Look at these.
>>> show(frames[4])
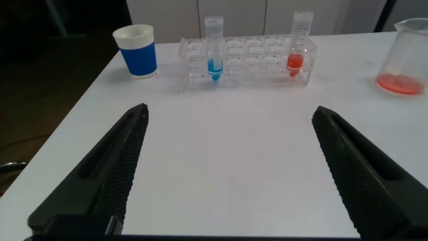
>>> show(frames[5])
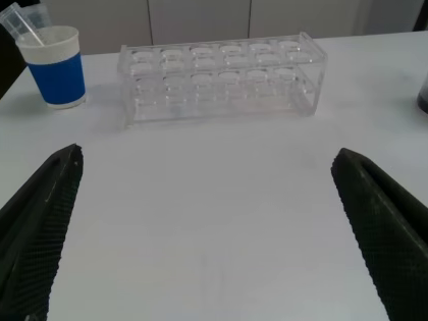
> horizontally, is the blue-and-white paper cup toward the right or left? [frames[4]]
Left.
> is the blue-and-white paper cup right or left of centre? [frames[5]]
Left.
